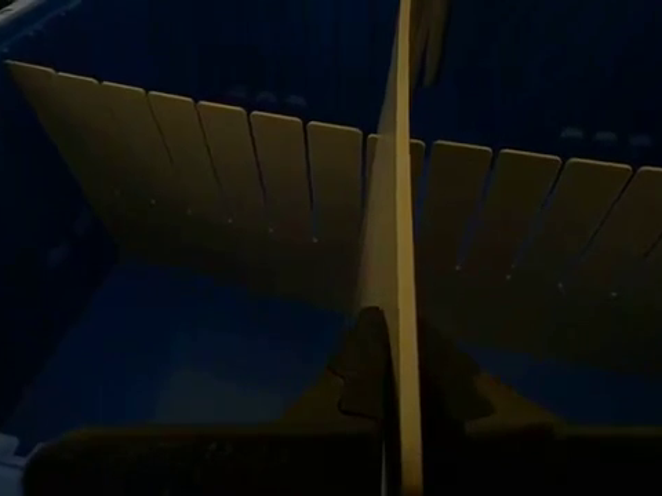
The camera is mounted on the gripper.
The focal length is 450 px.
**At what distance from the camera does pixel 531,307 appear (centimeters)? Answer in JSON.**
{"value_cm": 23.4}

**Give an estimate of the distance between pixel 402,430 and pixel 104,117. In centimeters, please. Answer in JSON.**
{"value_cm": 20.9}

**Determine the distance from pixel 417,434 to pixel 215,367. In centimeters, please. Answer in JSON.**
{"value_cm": 21.0}

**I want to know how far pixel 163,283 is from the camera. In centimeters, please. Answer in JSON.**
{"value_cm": 28.9}

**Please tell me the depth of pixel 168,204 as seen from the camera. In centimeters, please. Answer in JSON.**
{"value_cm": 24.9}

